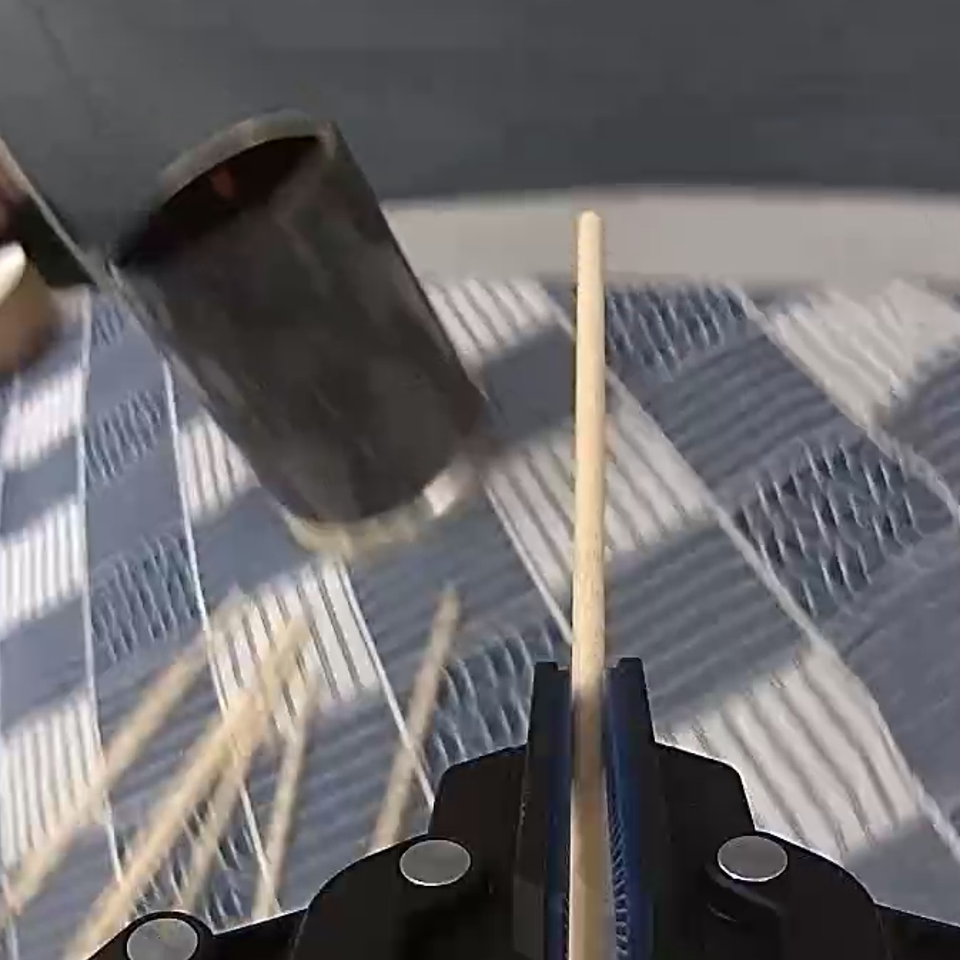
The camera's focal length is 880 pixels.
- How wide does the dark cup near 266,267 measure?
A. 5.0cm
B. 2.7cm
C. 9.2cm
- C
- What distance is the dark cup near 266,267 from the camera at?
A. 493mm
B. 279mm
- B
